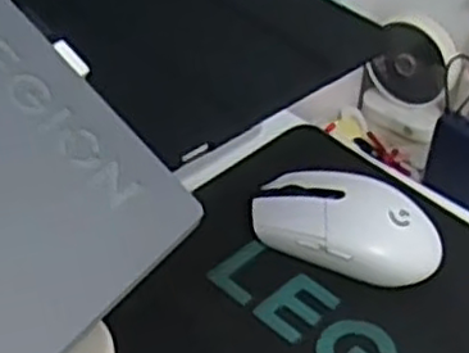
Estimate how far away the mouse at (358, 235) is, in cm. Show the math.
Opposite edges: (253, 198), (440, 266)
Actual size: about 11.6 cm
Size in the image = sqrt((440 - 253)^2 + (266 - 198)^2) = 199 px
Focal length: about 840 px
Distance = focal length * actual size / size in the image = 840 * 11.6 / 199 = 49.0 cm
